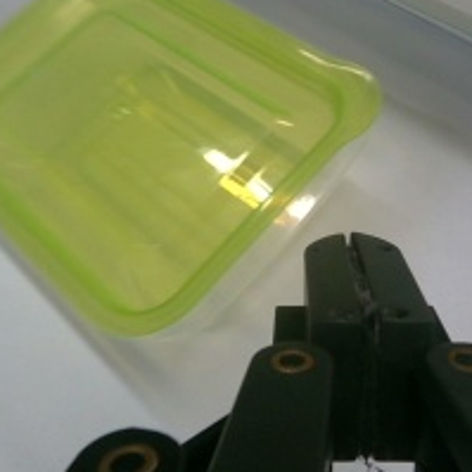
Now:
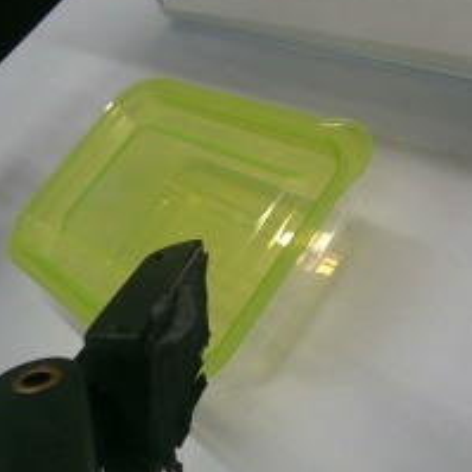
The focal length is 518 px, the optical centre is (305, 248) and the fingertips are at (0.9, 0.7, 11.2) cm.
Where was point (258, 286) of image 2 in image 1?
[227, 237]
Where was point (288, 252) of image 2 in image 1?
[266, 206]
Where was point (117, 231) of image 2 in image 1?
[52, 128]
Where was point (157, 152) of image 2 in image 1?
[122, 51]
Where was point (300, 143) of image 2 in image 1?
[296, 79]
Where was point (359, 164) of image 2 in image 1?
[361, 122]
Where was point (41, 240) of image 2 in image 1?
out of view
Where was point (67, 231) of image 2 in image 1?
out of view
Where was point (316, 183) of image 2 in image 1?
[309, 132]
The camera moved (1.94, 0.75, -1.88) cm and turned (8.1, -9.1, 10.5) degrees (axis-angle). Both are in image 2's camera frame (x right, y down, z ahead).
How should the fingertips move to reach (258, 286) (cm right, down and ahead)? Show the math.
Match in image 1: (227, 237)
Lens distortion: small
With the camera's turn undone = (227, 237) rotated by (-8.1, 9.1, -10.5) degrees = (315, 317)
Parallax in x = 315 - 258 = 57 px
Pixels from centre = 315 - 305 = 10 px
Depth = (focal length × move right - pixels from centre × move ahead) / parallax = (518 × 1.94 - 10 × (-1.88)) / 57 = (1004.92 - (-18.8)) / 57 = 1023.72 / 57 = 18.0 cm
Right of the camera = (x - centre x) × depth / focal length = (258 - 305) × 18.0 / 518 = -1.6 cm
Down from the camera = (y - centre y) × depth / focal length = (286 - 248) × 18.0 / 518 = 1.3 cm
Offset = (right, down, depth) - fingertips = (-1.6, 1.3, 18.0) - (0.9, 0.7, 11.2) = (-2.5, 0.6, 6.8) cm
Between the fingers? no
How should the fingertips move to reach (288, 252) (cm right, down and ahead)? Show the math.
Match in image 1: (266, 206)
Lens distortion: small
With the camera's turn undone = (266, 206) rotated by (-8.1, 9.1, -10.5) degrees = (348, 279)
Parallax in x = 348 - 288 = 60 px
Pixels from centre = 348 - 305 = 43 px
Depth = (focal length × move right - pixels from centre × move ahead) / parallax = (518 × 1.94 - 43 × (-1.88)) / 60 = (1004.92 - (-80.84)) / 60 = 1085.76 / 60 = 18.1 cm
Right of the camera = (x - centre x) × depth / focal length = (288 - 305) × 18.1 / 518 = -0.6 cm
Down from the camera = (y - centre y) × depth / focal length = (252 - 248) × 18.1 / 518 = 0.1 cm
Offset = (right, down, depth) - fingertips = (-0.6, 0.1, 18.1) - (0.9, 0.7, 11.2) = (-1.5, -0.6, 6.9) cm
Between the fingers? no
